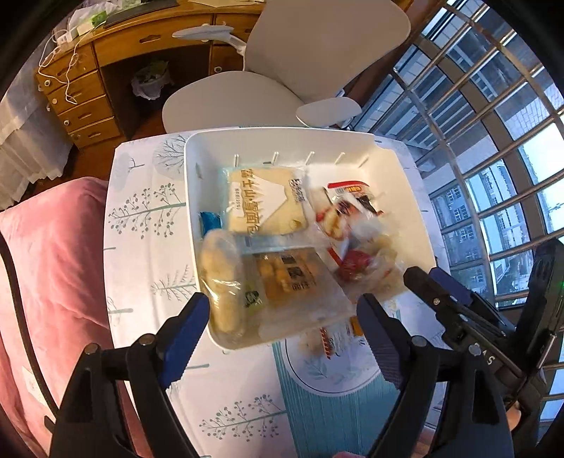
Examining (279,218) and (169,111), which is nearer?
(279,218)

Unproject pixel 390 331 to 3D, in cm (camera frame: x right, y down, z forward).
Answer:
(4.7, 3.9, 7.8)

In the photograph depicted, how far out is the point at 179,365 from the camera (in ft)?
0.238

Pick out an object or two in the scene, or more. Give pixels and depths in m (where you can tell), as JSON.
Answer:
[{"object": "bench", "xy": [148, 247], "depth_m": 0.257}, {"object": "chair", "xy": [317, 49]}, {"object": "bin", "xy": [192, 197], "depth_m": 0.215}]

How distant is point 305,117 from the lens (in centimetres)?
35.5

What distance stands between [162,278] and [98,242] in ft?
1.093

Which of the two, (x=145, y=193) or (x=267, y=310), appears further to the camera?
(x=145, y=193)

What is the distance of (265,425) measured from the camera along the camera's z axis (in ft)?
0.739

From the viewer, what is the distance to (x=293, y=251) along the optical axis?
0.838 ft

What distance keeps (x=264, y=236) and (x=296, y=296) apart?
80 mm

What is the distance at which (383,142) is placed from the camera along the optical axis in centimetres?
43.5

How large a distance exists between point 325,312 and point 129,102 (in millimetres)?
1360

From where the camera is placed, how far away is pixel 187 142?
0.216m

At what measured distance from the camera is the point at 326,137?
0.292 meters

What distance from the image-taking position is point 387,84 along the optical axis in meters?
0.599

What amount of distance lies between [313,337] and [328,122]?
0.384m

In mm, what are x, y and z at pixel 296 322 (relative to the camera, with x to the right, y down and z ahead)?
(15, 82, 205)

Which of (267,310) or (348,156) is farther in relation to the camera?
(348,156)
